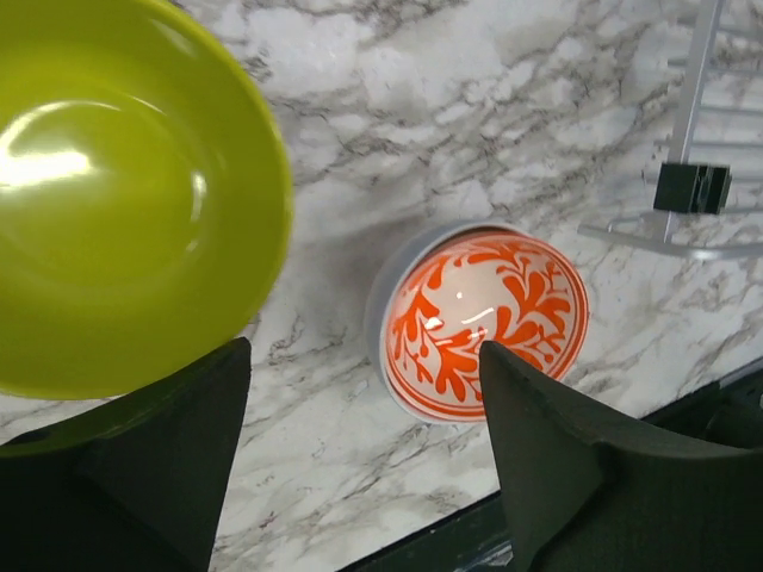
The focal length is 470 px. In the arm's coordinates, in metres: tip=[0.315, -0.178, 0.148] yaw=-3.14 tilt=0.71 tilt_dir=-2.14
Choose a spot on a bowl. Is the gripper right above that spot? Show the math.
Bowl: at (485, 280)
Spot straight below the gripper: (273, 263)
Error right in the image ~ 0.121 m
Error up in the image ~ -0.015 m
Image right, in the arm's axes = (cos(yaw), sin(yaw)) = (cos(-3.14), sin(-3.14)) = (-1.000, -0.002)
Image up, in the arm's axes = (-sin(yaw), cos(yaw)) = (0.002, -1.000)
Move = error right * image right + error up * image up = 0.121 * (-1.000, -0.002) + (-0.015) * (0.002, -1.000) = (-0.121, 0.015) m
New position = tip + move = (0.315, -0.178) + (-0.121, 0.015) = (0.194, -0.163) m
Length of the move = sqrt((-0.121)**2 + 0.015**2) = 0.122 m
Lined up (within 0.02 m)? 0.122 >= 0.02, so no
